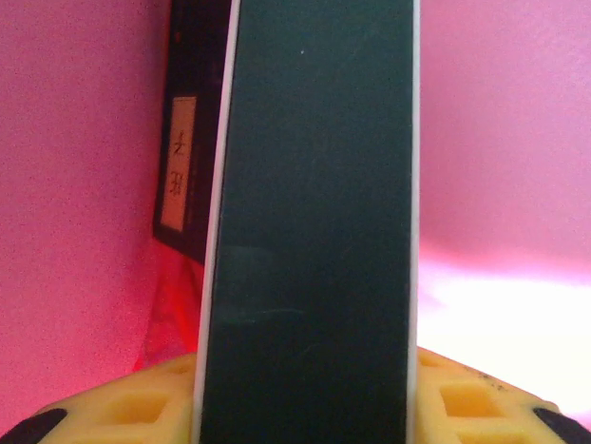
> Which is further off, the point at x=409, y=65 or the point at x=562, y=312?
The point at x=562, y=312
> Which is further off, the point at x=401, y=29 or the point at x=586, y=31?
The point at x=586, y=31
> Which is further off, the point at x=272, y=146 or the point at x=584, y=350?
The point at x=584, y=350
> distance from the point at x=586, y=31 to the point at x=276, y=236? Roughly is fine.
157 millimetres
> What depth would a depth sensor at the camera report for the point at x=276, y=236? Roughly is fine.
69 millimetres
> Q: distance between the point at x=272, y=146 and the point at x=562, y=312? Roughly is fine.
147 millimetres
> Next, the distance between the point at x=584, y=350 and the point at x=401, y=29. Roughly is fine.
146 millimetres
